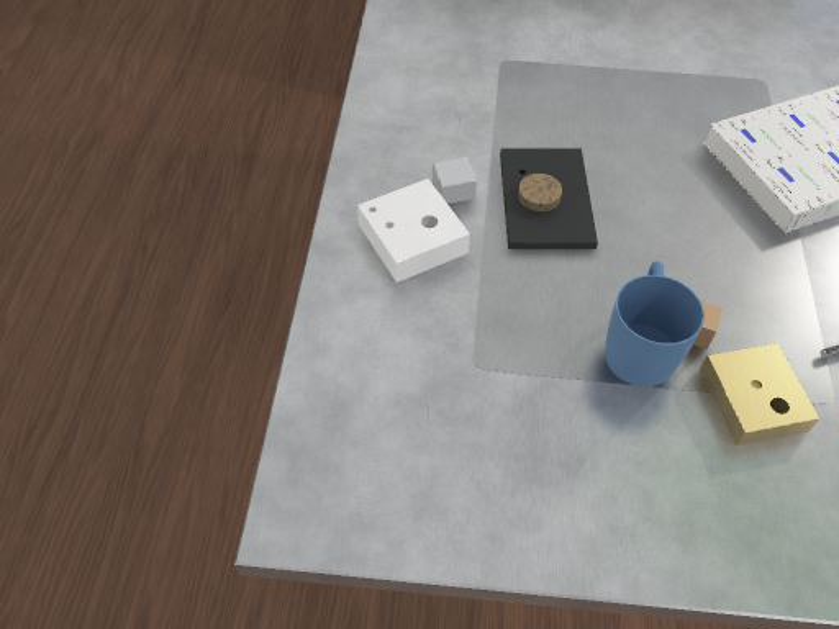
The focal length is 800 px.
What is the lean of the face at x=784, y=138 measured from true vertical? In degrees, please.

90

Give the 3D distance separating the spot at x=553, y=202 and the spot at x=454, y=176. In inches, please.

4

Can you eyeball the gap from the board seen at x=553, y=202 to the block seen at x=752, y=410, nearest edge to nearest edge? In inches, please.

6

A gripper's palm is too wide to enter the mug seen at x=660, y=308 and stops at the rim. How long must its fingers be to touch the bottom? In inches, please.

3

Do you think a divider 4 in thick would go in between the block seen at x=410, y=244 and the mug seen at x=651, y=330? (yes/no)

yes

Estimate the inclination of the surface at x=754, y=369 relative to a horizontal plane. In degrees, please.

0

